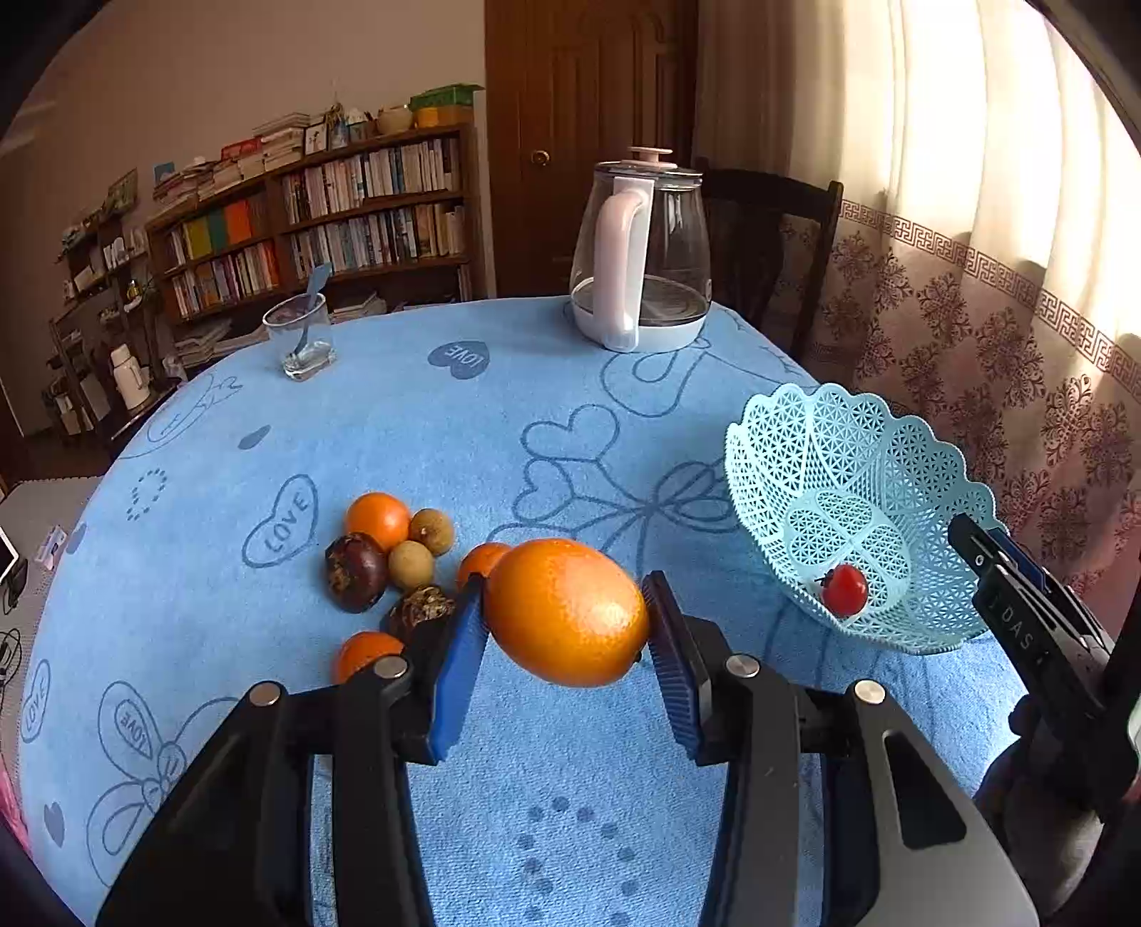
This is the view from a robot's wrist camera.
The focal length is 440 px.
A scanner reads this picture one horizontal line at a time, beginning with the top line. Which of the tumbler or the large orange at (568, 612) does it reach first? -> The tumbler.
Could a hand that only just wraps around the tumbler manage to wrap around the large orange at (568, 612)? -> Yes.
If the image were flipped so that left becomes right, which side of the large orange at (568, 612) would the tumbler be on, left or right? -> Right.
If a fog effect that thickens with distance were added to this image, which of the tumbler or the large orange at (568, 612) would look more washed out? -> The tumbler.
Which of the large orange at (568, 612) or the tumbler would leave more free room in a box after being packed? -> The large orange.
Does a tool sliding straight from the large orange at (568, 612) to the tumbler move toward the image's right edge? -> No.
